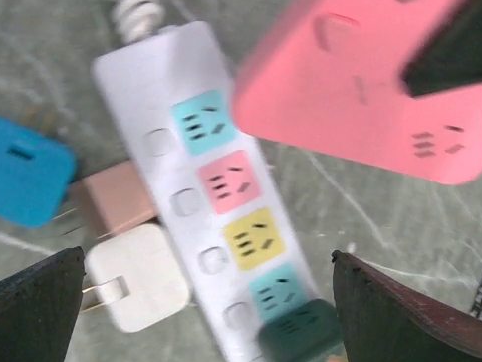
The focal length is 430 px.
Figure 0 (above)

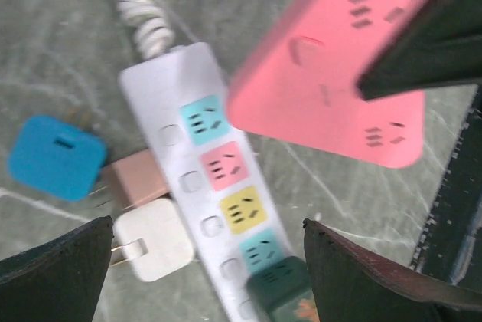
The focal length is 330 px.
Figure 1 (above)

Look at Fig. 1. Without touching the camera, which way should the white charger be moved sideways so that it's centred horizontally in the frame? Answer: right
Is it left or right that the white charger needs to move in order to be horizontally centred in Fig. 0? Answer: right
